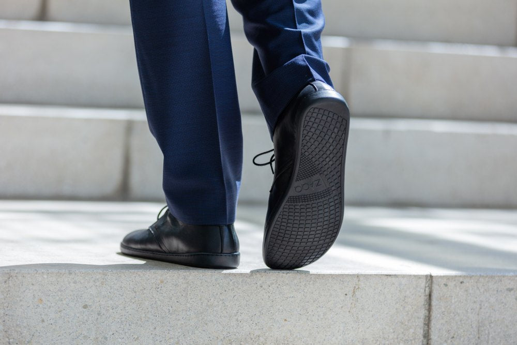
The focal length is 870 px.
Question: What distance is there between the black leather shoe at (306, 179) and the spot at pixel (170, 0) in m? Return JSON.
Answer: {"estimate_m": 0.3}

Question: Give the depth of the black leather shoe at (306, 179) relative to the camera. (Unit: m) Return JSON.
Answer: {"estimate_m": 1.3}

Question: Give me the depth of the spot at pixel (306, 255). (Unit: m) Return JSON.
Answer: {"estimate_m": 1.3}

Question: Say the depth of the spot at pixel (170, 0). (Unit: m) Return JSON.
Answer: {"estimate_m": 1.3}

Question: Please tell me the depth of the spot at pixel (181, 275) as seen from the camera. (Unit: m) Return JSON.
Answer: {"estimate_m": 1.3}

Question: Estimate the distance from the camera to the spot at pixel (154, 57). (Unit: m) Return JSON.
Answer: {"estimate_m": 1.3}

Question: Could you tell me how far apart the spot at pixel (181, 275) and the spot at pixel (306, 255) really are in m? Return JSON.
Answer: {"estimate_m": 0.2}

